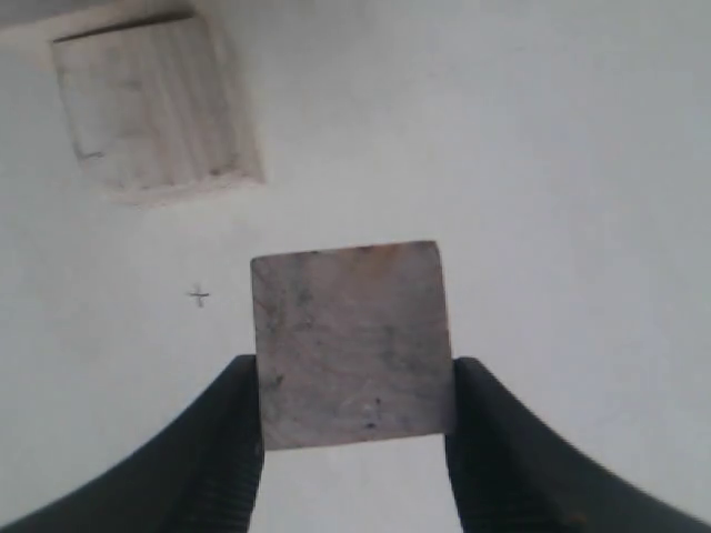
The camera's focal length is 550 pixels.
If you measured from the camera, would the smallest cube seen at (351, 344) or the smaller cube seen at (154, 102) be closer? The smallest cube is in front.
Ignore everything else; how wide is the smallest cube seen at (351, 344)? Maybe 0.035m.
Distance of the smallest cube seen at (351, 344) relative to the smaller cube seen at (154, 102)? That's roughly 0.105m.
